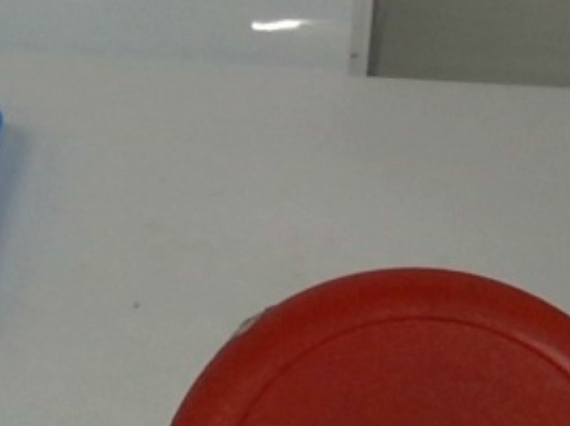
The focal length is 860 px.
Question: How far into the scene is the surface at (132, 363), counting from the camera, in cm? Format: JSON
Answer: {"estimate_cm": 52.3}

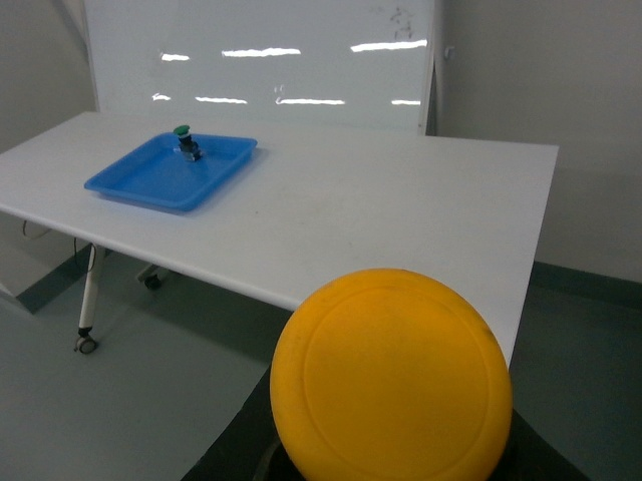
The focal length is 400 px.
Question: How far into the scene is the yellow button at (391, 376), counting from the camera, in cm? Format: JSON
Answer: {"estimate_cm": 6.5}

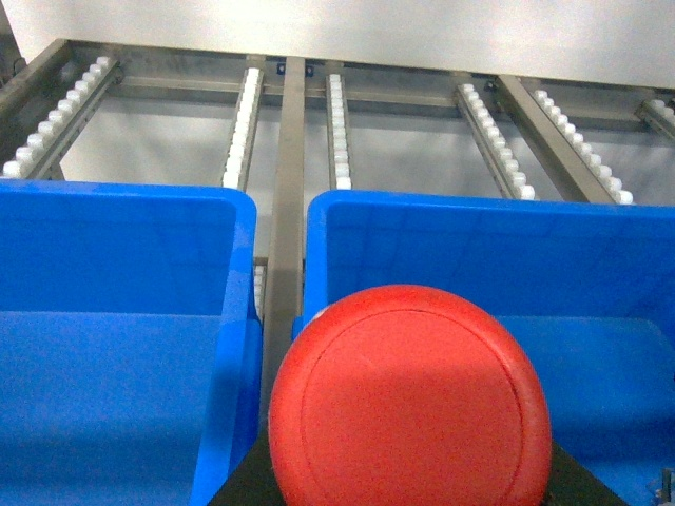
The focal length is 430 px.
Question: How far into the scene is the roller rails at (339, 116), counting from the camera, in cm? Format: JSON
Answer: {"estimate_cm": 79.3}

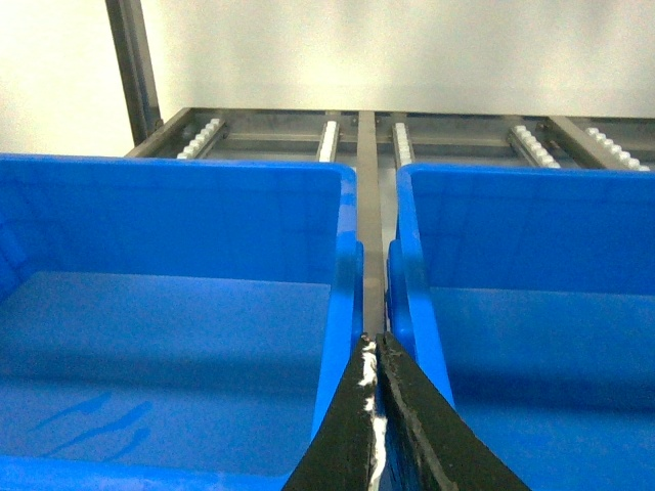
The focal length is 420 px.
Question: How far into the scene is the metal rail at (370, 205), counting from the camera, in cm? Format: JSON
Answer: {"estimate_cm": 64.4}

